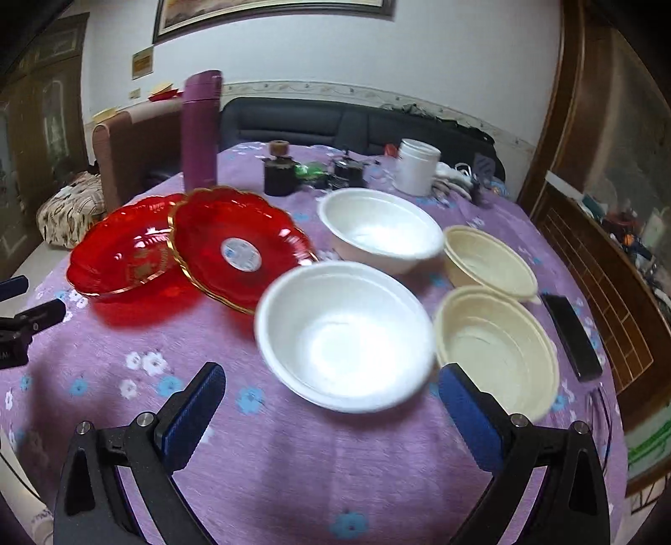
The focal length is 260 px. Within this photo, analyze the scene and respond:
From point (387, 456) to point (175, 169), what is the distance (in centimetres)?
152.9

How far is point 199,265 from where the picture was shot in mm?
202

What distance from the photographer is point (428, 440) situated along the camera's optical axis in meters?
0.17

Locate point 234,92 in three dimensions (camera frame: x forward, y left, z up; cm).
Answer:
(137.5, 70.6, 143.8)

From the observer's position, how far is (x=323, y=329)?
9.08 inches

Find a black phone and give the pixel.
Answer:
(572, 335)

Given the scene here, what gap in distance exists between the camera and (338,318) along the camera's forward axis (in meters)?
0.23

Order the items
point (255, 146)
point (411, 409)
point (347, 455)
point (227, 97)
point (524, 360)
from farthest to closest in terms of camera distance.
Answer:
point (227, 97), point (255, 146), point (524, 360), point (411, 409), point (347, 455)

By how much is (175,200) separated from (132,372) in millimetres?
239

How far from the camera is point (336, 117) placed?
1.27 m

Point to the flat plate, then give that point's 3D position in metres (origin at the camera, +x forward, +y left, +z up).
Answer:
[117, 251], at (0.261, 0.294, 0.053)

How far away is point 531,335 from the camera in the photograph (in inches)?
8.18

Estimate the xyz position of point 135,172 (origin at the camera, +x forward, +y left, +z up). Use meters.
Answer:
(0.990, 1.067, 0.635)

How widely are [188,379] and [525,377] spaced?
0.32 m

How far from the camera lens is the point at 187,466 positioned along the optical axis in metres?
0.13

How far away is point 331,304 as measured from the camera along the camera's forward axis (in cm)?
23.4

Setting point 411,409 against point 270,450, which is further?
point 411,409

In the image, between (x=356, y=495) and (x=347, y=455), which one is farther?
(x=347, y=455)

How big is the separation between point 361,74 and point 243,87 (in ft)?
2.75
